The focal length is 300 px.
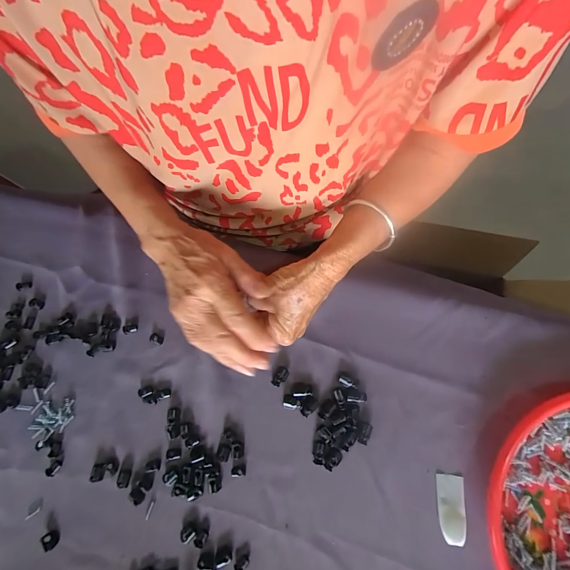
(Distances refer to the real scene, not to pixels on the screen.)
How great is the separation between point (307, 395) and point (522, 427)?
0.677 ft

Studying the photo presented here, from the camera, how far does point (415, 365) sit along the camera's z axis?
320mm

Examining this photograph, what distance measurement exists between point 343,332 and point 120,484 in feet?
0.898

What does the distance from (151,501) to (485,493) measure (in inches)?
12.86

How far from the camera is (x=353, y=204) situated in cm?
28.1

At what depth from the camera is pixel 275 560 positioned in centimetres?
28.1

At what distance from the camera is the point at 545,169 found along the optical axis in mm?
1091

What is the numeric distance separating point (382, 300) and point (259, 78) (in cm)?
24.3

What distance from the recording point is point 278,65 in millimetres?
176

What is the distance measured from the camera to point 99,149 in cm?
28.8

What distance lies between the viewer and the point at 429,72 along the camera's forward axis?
183 mm

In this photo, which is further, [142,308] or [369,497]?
[142,308]

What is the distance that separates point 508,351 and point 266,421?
0.268 meters

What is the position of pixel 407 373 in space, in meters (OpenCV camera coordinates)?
(0.132, 0.095, 0.320)

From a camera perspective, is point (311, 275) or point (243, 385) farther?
point (243, 385)

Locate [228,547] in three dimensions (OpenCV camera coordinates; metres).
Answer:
(-0.054, 0.253, 0.285)

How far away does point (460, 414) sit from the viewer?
1.004 ft

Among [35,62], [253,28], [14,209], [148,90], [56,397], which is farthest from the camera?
[14,209]

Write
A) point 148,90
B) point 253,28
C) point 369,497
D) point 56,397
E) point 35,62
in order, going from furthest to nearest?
point 56,397 → point 369,497 → point 35,62 → point 148,90 → point 253,28

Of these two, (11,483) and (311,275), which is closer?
(311,275)

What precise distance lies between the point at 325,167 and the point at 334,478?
0.964 ft

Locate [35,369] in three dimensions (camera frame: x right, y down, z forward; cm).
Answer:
(-27.2, 9.2, 32.2)

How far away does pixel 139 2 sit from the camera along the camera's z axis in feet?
0.488
